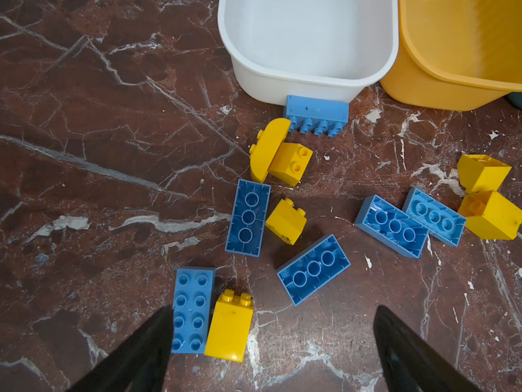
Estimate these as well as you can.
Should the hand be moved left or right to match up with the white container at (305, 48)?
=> Right.
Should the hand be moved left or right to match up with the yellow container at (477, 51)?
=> Right.
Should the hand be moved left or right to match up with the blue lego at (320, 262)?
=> Right.
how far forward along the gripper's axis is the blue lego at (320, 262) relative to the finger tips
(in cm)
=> 9.8 cm.
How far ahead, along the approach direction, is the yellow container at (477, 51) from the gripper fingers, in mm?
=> 266 mm.
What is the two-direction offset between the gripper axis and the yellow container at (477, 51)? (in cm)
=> Right 26.8 cm; up 11.6 cm.
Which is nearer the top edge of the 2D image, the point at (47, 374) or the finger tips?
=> The finger tips.
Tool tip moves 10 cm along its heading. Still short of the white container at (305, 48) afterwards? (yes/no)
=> Yes.
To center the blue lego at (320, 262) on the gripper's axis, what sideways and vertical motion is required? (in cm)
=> Right 4.8 cm; down 5.9 cm.
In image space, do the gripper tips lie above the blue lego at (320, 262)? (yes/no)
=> No.
